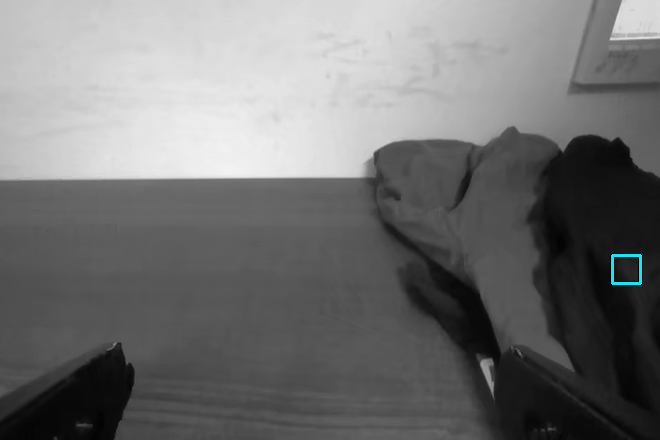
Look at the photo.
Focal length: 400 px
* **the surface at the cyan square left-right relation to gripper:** right
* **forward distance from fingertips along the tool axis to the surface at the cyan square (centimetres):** 17.1
